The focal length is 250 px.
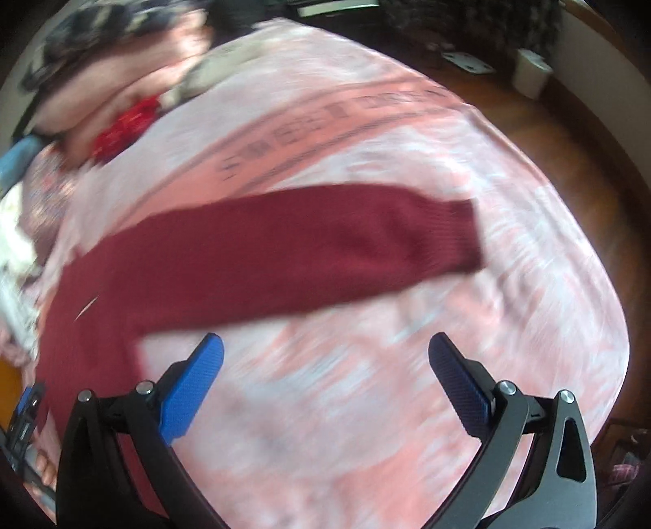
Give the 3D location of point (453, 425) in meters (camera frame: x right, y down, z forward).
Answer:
(0.105, 0.129, 0.154)

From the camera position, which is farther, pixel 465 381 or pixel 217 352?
pixel 217 352

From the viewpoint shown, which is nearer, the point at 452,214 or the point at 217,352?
the point at 217,352

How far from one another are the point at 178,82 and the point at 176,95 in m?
0.048

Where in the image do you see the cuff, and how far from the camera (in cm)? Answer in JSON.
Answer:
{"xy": [456, 240], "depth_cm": 20.1}

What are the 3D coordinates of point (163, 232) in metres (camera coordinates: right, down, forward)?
(-0.199, -0.042, 0.260)

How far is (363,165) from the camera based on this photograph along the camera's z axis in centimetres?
25.3

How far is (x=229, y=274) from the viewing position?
0.745ft

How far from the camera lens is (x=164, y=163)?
33.2 cm

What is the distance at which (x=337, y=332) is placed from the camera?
19.9cm

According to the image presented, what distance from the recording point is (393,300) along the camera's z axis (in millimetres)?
201

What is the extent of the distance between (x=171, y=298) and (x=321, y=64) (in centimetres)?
46.1

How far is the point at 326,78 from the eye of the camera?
33.1cm

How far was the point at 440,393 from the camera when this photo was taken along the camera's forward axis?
167 mm

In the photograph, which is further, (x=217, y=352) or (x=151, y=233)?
(x=151, y=233)

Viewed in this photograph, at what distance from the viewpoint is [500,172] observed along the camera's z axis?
22.2cm

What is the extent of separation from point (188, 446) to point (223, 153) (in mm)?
365

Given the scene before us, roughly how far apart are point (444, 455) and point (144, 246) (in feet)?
1.292
